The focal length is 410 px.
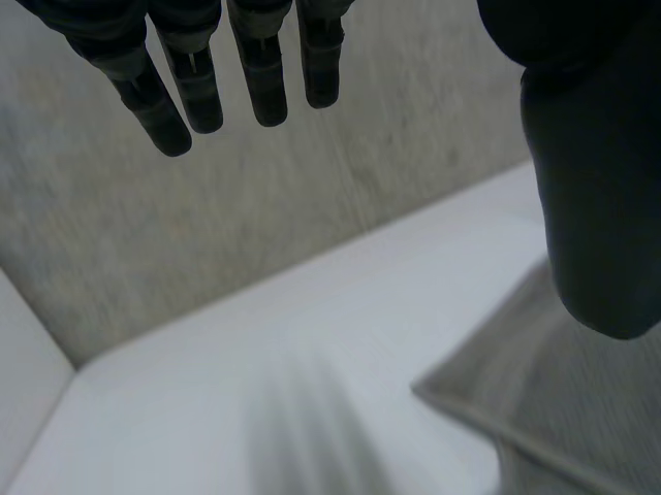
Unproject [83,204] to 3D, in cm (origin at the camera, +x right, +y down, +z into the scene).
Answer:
(-38.8, -7.3, 62.9)

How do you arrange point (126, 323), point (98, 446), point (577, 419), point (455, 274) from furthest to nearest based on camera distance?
point (126, 323)
point (455, 274)
point (98, 446)
point (577, 419)

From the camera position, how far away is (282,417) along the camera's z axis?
419mm

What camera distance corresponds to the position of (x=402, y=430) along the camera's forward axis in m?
0.356

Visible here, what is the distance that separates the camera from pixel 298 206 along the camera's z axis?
72.1cm

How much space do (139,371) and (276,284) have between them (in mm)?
249

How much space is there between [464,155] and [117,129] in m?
0.608

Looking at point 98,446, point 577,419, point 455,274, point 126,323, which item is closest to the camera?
point 577,419

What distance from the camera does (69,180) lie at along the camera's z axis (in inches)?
24.26

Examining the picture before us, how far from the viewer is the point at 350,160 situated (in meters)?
0.725

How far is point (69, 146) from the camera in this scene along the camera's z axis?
1.981ft

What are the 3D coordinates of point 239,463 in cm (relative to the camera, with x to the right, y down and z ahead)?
(-8.6, 19.9, 37.6)

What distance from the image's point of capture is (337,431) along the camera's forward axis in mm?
379

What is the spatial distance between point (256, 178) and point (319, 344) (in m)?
0.318

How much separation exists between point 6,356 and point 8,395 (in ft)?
0.185

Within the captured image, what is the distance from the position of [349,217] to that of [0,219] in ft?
1.811

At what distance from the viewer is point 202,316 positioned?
0.686 metres

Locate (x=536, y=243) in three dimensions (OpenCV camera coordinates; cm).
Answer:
(28.8, -1.0, 56.6)

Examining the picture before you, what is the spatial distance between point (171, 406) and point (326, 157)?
1.502 ft

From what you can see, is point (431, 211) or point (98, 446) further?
point (431, 211)

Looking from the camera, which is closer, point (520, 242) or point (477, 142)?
point (520, 242)

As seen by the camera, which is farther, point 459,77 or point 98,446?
point 459,77

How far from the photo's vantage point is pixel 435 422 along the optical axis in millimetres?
352
